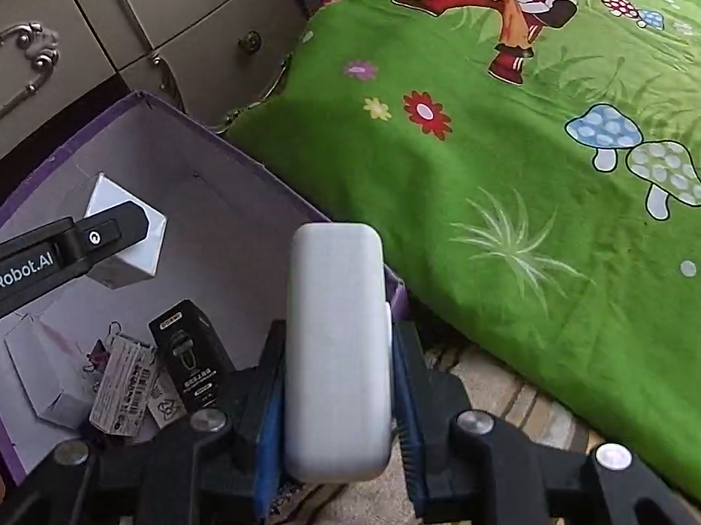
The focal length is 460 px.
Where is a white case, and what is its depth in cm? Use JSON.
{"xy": [337, 346], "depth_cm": 9.5}
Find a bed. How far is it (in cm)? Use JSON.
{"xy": [599, 271], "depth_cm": 20.5}
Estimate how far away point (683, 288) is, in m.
0.189
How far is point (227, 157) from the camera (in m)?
0.310
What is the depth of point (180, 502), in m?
0.055
